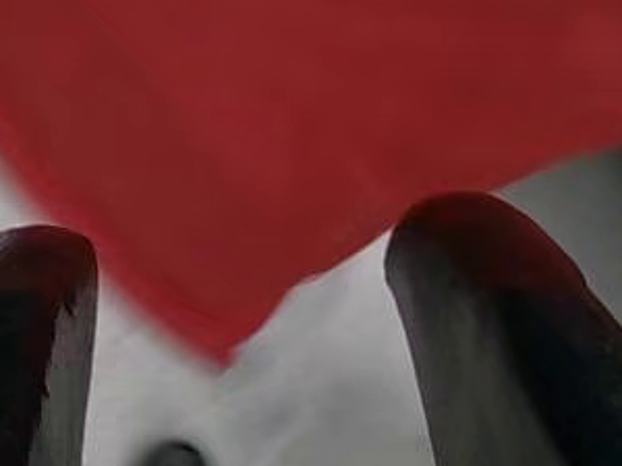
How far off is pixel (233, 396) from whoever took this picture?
649 millimeters
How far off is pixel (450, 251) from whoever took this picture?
93 millimeters
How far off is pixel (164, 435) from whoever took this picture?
638 millimeters
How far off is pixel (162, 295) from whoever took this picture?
601 millimeters
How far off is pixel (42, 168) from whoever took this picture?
585 millimeters
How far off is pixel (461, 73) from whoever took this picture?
345 millimeters
